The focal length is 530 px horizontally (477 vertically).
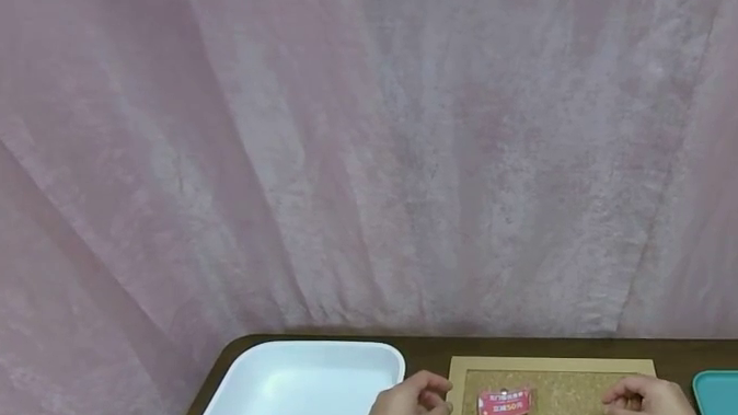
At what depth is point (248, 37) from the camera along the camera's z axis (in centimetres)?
56.5

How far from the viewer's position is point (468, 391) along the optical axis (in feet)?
2.420

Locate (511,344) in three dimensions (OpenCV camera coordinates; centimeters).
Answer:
(23.8, 25.8, 85.9)

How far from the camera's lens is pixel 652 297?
2.290 feet

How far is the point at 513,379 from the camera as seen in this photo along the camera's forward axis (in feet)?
2.433

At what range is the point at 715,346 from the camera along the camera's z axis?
74.1cm

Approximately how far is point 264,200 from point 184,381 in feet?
1.151

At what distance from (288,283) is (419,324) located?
214mm

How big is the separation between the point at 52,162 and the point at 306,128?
0.250 meters

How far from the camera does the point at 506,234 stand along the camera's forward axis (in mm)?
669

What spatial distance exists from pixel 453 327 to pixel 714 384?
402mm

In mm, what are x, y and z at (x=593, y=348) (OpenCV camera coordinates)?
(365, 257, 803)

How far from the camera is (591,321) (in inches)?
29.90

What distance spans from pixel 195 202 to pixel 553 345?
0.592 meters

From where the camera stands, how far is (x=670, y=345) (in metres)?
0.770

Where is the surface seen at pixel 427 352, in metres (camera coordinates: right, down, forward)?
(0.100, 0.278, 0.903)

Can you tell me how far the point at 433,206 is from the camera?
662 mm
